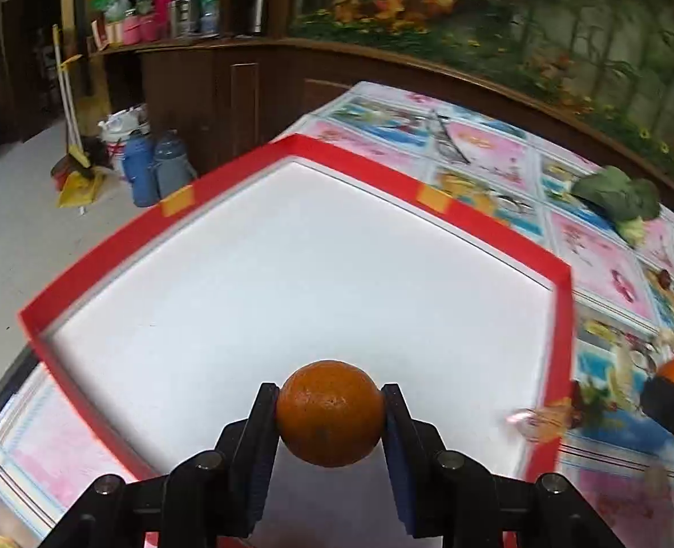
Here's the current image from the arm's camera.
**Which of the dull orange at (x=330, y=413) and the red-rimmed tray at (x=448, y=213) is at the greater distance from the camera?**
The red-rimmed tray.

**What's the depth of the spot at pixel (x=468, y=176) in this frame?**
0.355 m.

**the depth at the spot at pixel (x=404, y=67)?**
1.024 m.

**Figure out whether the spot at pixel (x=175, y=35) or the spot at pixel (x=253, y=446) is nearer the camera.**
The spot at pixel (x=253, y=446).

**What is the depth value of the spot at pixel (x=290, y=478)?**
0.125 m.

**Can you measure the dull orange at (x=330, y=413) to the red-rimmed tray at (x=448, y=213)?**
0.203 m.

